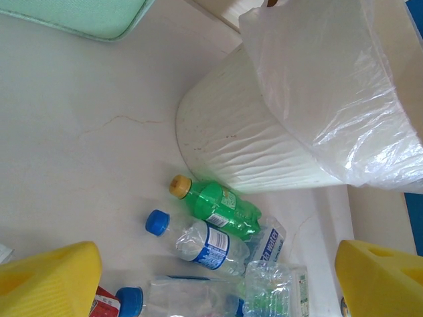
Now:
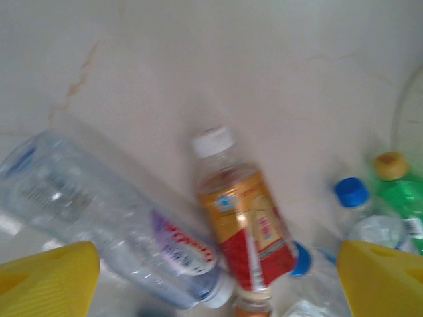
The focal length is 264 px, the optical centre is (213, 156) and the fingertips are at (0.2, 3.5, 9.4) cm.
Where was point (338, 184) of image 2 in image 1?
[147, 220]
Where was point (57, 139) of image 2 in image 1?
out of view
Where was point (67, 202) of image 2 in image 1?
out of view
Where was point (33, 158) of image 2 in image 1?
out of view
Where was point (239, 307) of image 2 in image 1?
out of view
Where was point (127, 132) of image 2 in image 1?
out of view
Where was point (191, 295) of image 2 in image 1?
out of view
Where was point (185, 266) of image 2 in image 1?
out of view
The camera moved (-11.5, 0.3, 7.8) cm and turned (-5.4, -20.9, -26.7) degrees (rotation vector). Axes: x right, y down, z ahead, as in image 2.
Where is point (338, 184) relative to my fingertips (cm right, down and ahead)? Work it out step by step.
Same point in image 1: (147, 220)
Lens distortion: small
With the camera's turn undone = (147, 220) rotated by (5.4, 20.9, 26.7) degrees = (227, 180)
Parallax in x = 227 - 338 = -111 px
Pixels from centre = 227 - 213 = 14 px
Depth = (focal length * move right - pixels from centre * move ahead) / parallax = (264 * (-11.5) - 14 * 7.8) / (-111) = (-3036 - 109.2) / (-111) = -3145.2 / (-111) = 28.3 cm
Right of the camera ~ 13.6 cm
Down from the camera ~ 3.1 cm
From the fingertips = (right, down, depth) - fingertips = (13.6, 3.1, 28.3) - (0.2, 3.5, 9.4) = (13.4, -0.4, 18.9) cm
Between the fingers? no
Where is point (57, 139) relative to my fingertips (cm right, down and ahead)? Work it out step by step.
Same point in image 1: out of view, so can't triangulate
Estimated depth ~ 16.6 cm
Right of the camera = (x - centre x) * depth / focal length = (57 - 213) * 16.6 / 264 = -9.8 cm
Down from the camera = (y - centre y) * depth / focal length = (139 - 156) * 16.6 / 264 = -1.1 cm
From the fingertips = (right, down, depth) - fingertips = (-9.8, -1.1, 16.6) - (0.2, 3.5, 9.4) = (-10.0, -4.6, 7.2) cm
Between the fingers? no
